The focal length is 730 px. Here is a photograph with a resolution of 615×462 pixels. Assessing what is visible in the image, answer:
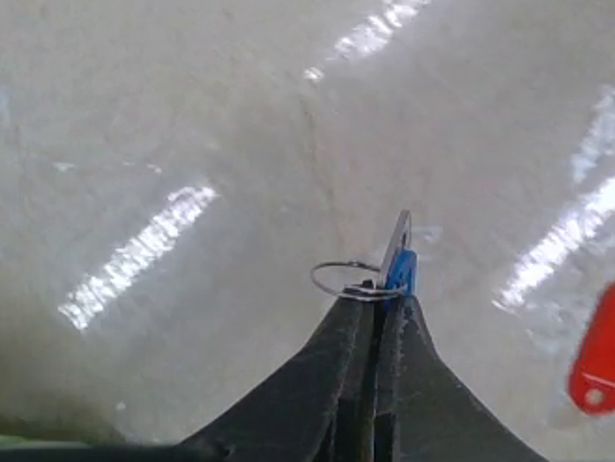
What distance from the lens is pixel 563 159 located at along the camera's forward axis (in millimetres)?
228

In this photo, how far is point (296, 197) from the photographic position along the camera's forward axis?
234mm

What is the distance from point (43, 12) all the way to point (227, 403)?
13.4 centimetres

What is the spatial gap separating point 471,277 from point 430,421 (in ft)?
0.514

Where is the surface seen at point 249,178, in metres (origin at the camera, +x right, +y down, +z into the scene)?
(-0.018, -0.017, 0.234)

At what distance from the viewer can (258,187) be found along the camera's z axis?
0.769ft

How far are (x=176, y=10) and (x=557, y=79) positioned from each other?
0.397ft

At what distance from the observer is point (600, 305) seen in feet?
0.769

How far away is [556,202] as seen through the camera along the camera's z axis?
9.06 inches

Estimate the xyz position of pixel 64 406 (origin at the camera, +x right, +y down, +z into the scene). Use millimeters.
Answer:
(-76, 56, 250)

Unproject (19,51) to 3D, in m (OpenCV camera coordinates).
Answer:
(-0.086, -0.054, 0.231)

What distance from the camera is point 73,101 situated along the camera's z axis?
0.764 feet

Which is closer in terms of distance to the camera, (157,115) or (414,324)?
(414,324)

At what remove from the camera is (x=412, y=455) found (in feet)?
0.243

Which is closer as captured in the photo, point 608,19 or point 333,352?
point 333,352

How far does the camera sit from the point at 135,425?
0.819ft

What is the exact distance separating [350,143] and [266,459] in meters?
0.166

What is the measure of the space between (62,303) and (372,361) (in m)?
0.161

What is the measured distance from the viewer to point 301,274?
0.238m

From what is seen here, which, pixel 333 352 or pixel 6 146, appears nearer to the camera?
pixel 333 352

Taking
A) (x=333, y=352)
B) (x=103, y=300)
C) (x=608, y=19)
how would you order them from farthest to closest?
(x=103, y=300)
(x=608, y=19)
(x=333, y=352)

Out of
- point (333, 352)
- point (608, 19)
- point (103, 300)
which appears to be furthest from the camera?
point (103, 300)
